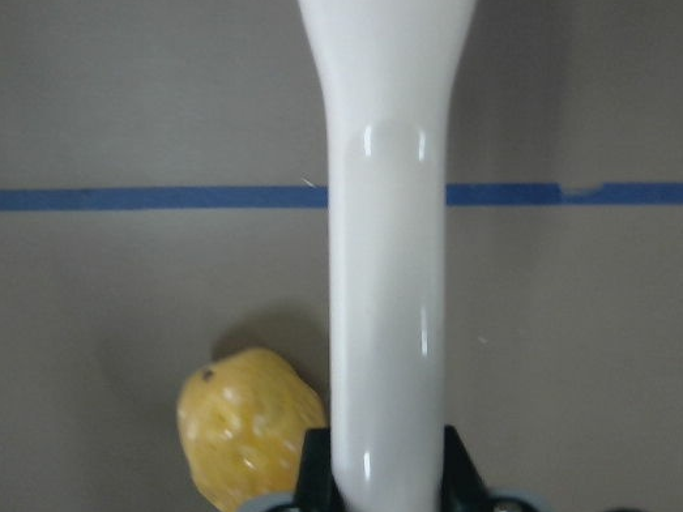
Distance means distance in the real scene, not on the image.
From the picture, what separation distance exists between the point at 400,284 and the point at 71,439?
26.8 cm

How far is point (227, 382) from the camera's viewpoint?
24.7cm

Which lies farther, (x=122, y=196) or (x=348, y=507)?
(x=122, y=196)

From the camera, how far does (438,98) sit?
114 mm

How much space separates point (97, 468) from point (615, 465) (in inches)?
10.69

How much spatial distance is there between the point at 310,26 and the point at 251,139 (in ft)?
0.408

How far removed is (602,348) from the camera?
280 millimetres

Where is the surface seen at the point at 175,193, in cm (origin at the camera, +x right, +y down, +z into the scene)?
(-6.9, -2.6, 25.1)

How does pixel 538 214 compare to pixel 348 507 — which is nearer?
pixel 348 507

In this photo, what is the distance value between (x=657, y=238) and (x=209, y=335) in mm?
201

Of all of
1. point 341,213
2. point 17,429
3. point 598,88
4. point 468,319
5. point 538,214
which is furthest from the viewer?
point 17,429

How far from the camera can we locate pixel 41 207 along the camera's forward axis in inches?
10.07

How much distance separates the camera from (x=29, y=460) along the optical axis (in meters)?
0.324

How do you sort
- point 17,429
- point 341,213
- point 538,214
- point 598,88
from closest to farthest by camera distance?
point 341,213 → point 598,88 → point 538,214 → point 17,429

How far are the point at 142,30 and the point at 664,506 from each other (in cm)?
34.2

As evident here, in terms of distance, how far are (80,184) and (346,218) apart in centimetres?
17.5

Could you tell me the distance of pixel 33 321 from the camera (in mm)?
283

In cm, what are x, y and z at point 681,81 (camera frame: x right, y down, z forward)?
(12.6, -6.5, 22.4)

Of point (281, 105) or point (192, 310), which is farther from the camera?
point (192, 310)

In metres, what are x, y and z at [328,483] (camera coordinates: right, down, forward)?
(-0.003, 0.048, 0.129)

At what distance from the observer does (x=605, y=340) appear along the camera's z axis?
0.278 metres

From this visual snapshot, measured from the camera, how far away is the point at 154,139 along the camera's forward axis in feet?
0.790

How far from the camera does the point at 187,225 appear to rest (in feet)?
0.845
